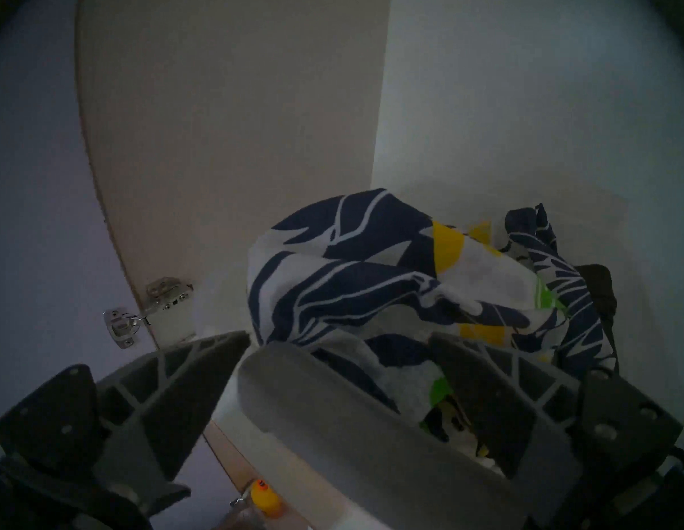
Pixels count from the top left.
Kindly provide the distance between the spot at (332, 286) and the spot at (489, 102).
A. 48.8cm
B. 22.7cm
-> A
Depth to the spot at (448, 162), please.
A. 51.0cm
B. 165.2cm
C. 297.2cm
D. 91.8cm
-> A
is the spot at (172, 195) closer than 72cm to the camera
A. No
B. Yes
-> B
What's the depth of the spot at (184, 87) in this frame?
A. 53.5cm
B. 27.0cm
-> B
Which sits further from the lens, the spot at (332, 286) or the spot at (111, 73)?
A. the spot at (332, 286)
B. the spot at (111, 73)
-> B
How much distance lies between the spot at (458, 202) and the spot at (184, 87), point to point?
A. 17.5cm
B. 29.1cm
C. 10.5cm
D. 48.5cm
-> D
Which is the closer of the two, the spot at (489, 102) or the spot at (458, 202)?
A. the spot at (458, 202)
B. the spot at (489, 102)
-> B
What is the true 3D distance from the spot at (172, 195) to the spot at (448, 162)?
A. 83.2cm
B. 46.8cm
-> B
